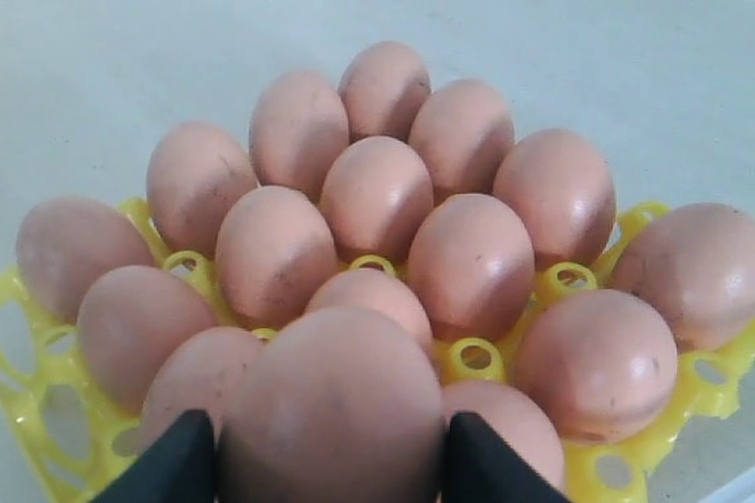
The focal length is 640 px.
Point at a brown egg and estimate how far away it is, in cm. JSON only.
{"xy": [553, 179], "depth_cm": 21.9}
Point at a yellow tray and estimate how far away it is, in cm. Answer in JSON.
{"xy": [72, 481], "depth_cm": 20.4}
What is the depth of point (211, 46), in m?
0.42
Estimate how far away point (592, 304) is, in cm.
17.8
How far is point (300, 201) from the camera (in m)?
0.21
